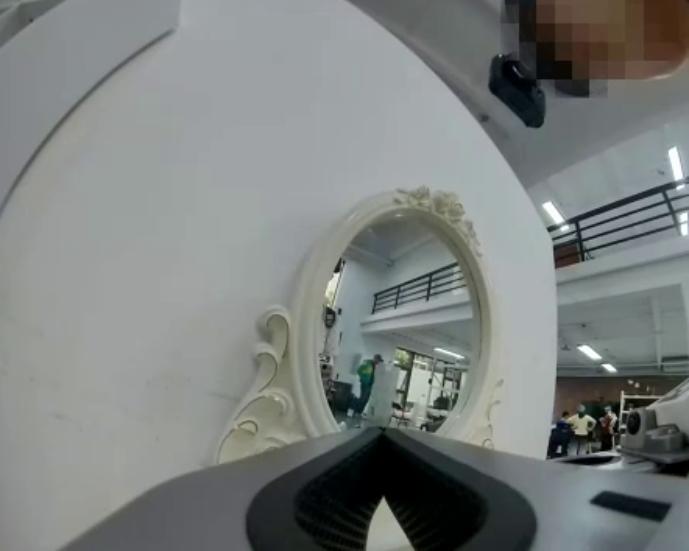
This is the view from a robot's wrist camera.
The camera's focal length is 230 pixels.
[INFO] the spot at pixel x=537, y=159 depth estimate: 355.5 cm
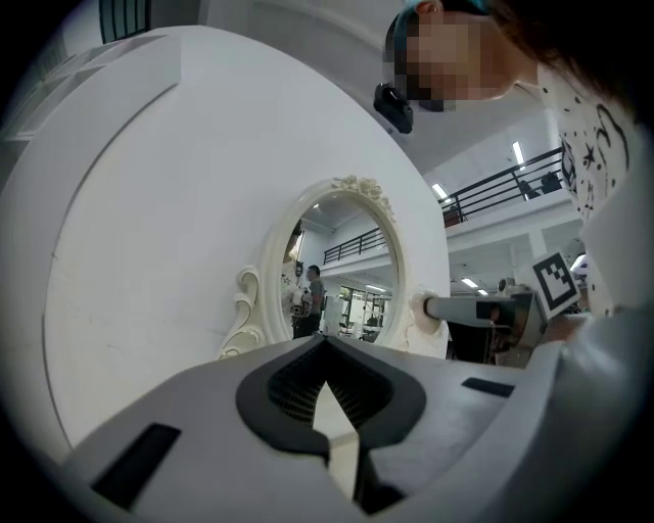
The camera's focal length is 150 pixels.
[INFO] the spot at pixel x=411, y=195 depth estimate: 81.2 cm
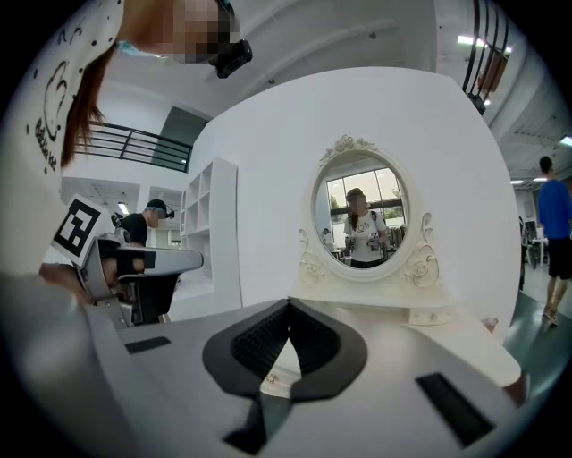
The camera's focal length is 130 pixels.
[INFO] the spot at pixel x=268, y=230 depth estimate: 94.9 cm
